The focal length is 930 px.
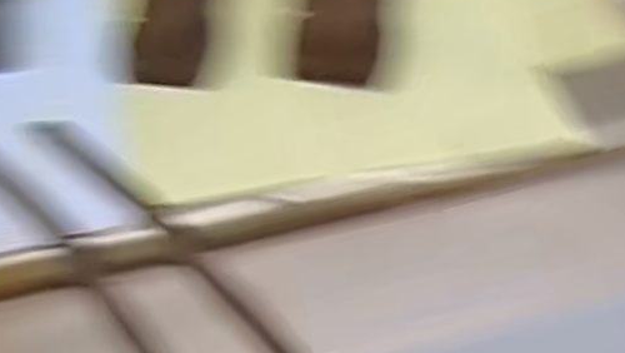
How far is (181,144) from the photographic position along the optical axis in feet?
2.081

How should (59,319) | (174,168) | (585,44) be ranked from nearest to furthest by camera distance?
(59,319) → (174,168) → (585,44)

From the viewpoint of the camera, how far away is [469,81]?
67.8 cm

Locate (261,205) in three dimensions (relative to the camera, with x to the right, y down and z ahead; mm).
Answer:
(-33, 19, 601)

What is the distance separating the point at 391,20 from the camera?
71.3cm

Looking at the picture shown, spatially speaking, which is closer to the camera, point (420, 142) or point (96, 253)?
point (96, 253)

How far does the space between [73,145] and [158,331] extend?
0.553ft

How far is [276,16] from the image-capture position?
72.4 cm

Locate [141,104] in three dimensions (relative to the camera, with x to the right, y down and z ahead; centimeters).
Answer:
(-12.2, -5.1, 66.1)

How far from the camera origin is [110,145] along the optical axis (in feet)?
2.095

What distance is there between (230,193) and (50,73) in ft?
0.589

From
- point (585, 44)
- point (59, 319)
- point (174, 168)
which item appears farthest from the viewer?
point (585, 44)

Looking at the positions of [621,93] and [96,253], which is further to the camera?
[621,93]

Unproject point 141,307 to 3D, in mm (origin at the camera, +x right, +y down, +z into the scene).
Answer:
(-100, 77, 550)

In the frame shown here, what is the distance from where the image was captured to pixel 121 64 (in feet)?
2.251

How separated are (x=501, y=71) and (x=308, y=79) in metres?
0.142

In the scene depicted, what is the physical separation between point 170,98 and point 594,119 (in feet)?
0.977

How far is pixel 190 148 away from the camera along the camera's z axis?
632 millimetres

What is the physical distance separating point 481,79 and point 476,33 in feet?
0.148

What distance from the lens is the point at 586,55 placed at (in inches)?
26.77

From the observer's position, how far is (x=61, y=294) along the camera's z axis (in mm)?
551

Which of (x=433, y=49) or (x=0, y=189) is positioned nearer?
(x=0, y=189)

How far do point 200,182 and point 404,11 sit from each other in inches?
8.70
